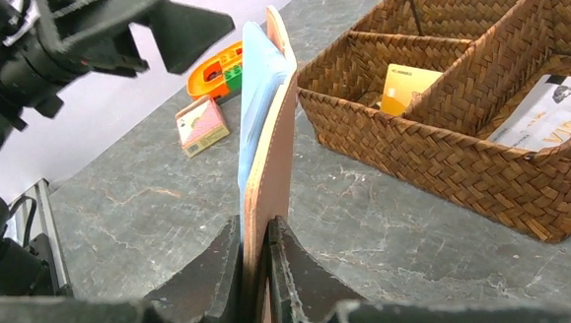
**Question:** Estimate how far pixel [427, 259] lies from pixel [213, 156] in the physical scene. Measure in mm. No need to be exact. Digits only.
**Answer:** 320

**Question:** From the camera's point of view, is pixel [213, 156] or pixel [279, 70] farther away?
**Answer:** pixel [213, 156]

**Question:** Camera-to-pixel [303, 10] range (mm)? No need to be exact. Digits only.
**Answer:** 785

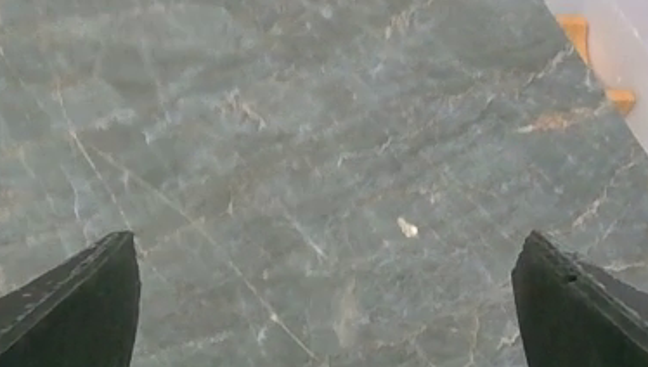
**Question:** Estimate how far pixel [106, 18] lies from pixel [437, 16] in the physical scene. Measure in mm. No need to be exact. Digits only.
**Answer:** 171

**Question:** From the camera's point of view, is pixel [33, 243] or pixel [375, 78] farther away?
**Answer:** pixel [375, 78]

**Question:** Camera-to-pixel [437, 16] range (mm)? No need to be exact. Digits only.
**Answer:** 396

